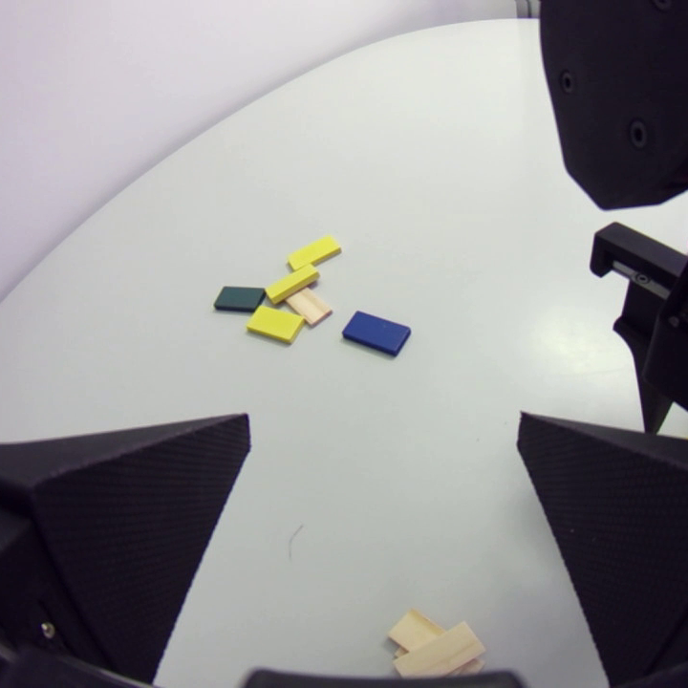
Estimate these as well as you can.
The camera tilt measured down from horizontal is 51°.
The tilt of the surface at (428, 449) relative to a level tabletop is 0°.
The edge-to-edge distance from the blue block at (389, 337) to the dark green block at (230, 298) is 8.0 cm.
